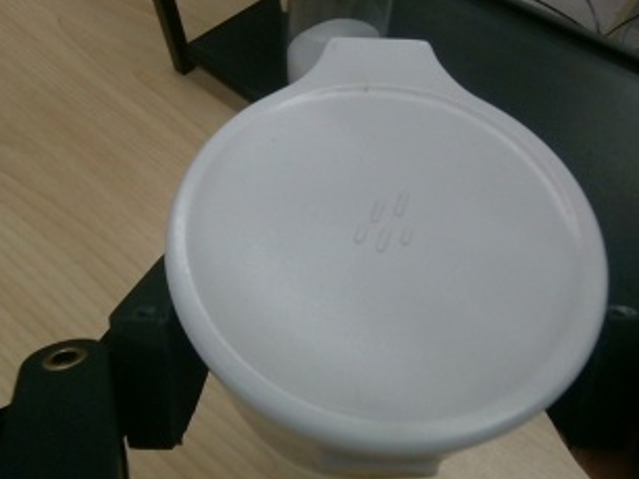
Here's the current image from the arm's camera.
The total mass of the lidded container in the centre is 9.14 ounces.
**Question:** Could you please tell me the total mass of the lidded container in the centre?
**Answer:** The total mass of the lidded container is 9.14 ounces.

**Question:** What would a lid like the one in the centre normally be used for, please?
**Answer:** Covering a container

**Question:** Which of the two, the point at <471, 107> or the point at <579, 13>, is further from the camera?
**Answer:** the point at <579, 13>

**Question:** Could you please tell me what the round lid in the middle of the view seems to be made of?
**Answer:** It seems to be made of smooth, matte plastic.

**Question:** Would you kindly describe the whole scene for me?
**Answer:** A white, round-lidded container fills the middle of the view, with dark gripper parts on either side of it. Behind it are a black surface and part of a clear object with something white in it. A light wood-grain surface shows on the left and below.

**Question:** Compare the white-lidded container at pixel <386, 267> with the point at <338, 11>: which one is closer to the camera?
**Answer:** the white-lidded container at pixel <386, 267>

